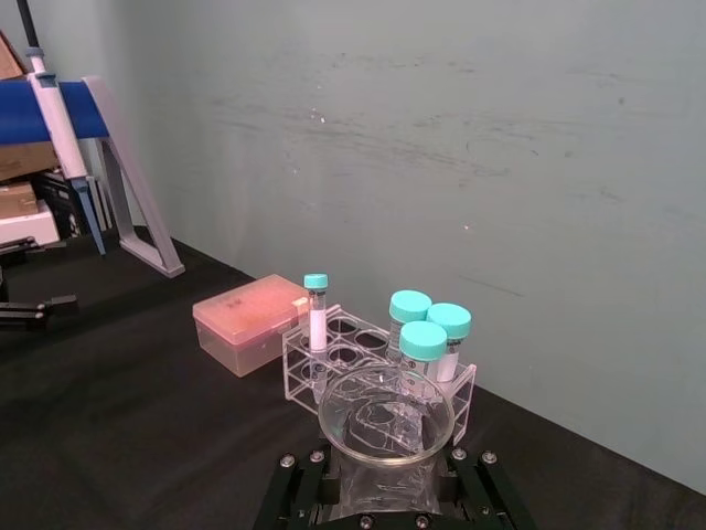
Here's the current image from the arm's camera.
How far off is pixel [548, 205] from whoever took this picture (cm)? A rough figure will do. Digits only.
62
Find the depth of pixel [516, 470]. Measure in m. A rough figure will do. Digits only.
0.36
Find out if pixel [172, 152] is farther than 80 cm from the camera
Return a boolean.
true
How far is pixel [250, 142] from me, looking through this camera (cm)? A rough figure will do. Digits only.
101
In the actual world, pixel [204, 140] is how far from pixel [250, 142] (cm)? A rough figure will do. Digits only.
20
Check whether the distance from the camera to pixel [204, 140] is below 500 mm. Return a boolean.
false
